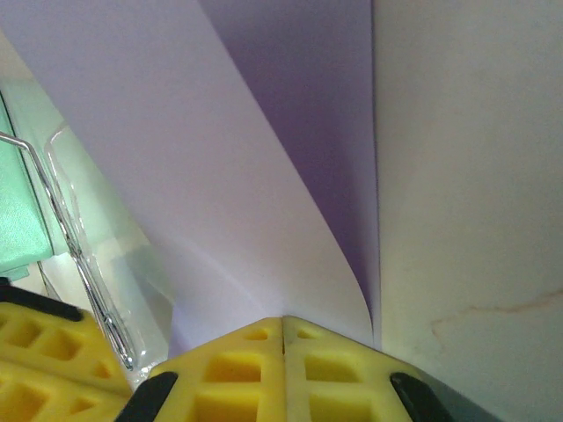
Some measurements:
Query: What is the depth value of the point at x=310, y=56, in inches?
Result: The point at x=310, y=56 sits about 2.4 inches away.
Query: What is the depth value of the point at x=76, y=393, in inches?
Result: The point at x=76, y=393 sits about 3.9 inches away.
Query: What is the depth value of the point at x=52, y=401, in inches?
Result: The point at x=52, y=401 sits about 3.8 inches away.
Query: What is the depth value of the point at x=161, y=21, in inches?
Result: The point at x=161, y=21 sits about 3.4 inches away.
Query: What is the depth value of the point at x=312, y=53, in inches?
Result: The point at x=312, y=53 sits about 2.3 inches away.
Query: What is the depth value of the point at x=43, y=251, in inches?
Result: The point at x=43, y=251 sits about 16.9 inches away.
